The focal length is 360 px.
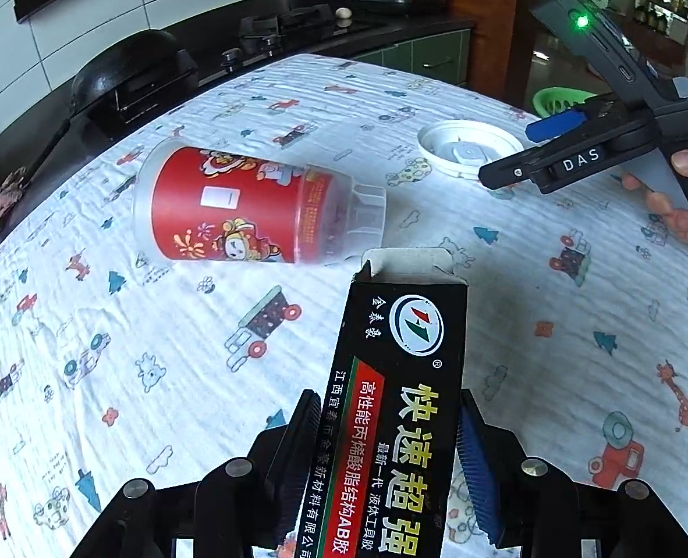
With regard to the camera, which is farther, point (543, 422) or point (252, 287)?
point (252, 287)

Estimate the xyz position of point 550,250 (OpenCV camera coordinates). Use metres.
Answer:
(0.144, -0.022, 0.224)

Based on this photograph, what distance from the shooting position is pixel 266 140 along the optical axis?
1.171 feet

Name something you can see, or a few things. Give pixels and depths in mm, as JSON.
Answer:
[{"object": "black glue box", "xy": [396, 392], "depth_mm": 107}, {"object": "red plastic cup", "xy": [245, 206], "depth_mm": 192}, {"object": "lid", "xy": [466, 151], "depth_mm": 297}]

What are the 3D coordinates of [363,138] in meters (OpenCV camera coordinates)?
(0.017, -0.140, 0.338)

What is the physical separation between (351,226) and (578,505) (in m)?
0.172

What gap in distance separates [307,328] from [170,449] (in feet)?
0.355

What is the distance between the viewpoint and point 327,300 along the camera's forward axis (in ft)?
0.711

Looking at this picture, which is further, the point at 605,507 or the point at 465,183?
the point at 465,183

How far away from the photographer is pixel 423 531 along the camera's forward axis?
78mm

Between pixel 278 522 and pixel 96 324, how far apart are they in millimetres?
244

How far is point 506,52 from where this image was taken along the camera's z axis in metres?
0.958

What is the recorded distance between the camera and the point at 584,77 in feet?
8.721

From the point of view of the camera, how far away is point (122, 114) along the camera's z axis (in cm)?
58.4

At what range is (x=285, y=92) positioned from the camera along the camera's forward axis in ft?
1.481

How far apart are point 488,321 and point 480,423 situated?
0.118 metres

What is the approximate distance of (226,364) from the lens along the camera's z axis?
7.77 inches

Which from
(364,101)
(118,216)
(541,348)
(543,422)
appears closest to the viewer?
(543,422)
